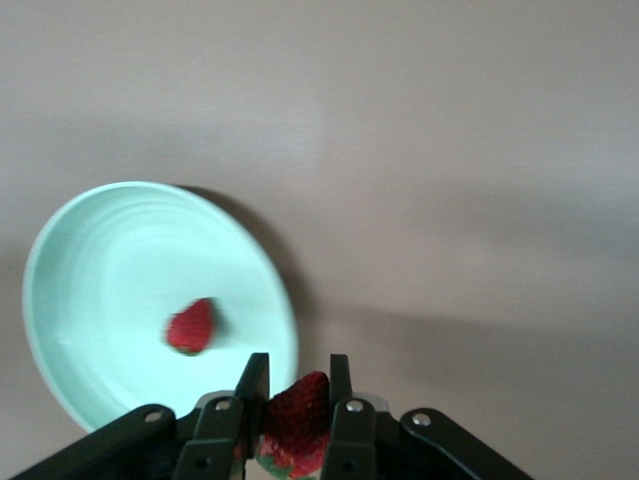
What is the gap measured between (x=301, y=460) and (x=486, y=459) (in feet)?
0.22

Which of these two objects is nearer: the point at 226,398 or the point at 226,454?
the point at 226,454

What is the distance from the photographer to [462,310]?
0.23m

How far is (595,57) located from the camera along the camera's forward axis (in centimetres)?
19.4

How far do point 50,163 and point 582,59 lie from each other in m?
0.34

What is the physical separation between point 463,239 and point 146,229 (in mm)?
206

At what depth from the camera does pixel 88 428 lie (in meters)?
0.28

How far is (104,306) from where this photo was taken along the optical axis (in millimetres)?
284

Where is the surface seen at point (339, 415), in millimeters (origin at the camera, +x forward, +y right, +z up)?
(113, 5, -50)

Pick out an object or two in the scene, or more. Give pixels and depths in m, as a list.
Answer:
- strawberry [296,413]: 0.139 m
- mint-green plate [90,251]: 0.274 m

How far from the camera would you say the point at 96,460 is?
9.1cm

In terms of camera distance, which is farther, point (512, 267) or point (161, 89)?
point (161, 89)

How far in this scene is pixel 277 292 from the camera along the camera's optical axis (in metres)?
0.23

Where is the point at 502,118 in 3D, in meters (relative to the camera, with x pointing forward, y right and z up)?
(0.208, 0.098, 0.068)

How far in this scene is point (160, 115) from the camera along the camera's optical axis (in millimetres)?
252

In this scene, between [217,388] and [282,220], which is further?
[217,388]

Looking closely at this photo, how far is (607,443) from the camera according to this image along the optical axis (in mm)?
227

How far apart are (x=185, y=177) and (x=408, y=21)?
16.5 cm
